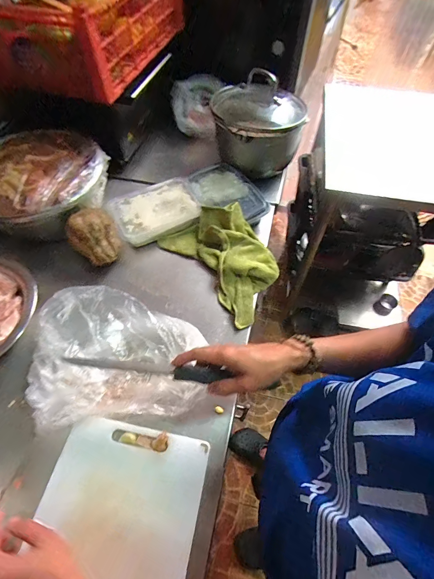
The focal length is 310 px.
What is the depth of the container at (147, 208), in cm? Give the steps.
Endpoints: (118, 228), (192, 194)
Real size ≈ 18.4 cm
Apparent size = √((192 − 118)² + (228 − 194)²) = 81 px
Distance = focal length × real size / apparent size = 310 × 18.4 / 81 = 70.4 cm
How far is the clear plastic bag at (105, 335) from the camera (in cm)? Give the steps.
Endpoints: (24, 394), (206, 394)
Real size ≈ 30.4 cm
Apparent size = 206 − 24 = 182 px
Distance = focal length × real size / apparent size = 310 × 30.4 / 182 = 51.8 cm
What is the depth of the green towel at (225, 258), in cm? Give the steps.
Endpoints: (166, 235), (251, 325)
Real size ≈ 25.4 cm
Apparent size = √((251 − 166)² + (325 − 235)²) = 124 px
Distance = focal length × real size / apparent size = 310 × 25.4 / 124 = 63.5 cm
